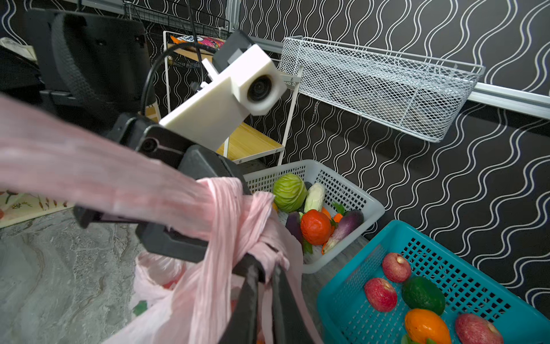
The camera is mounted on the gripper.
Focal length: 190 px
**Question:** Which word, right or left, makes 'the red fruit at pixel (381, 293) is not to the ___ of the gripper' false from the camera's view?
**Answer:** right

**Question:** Which way should the gripper drift, left or right, to steer clear of the orange toy fruit at pixel (424, 325)?
**Answer:** left

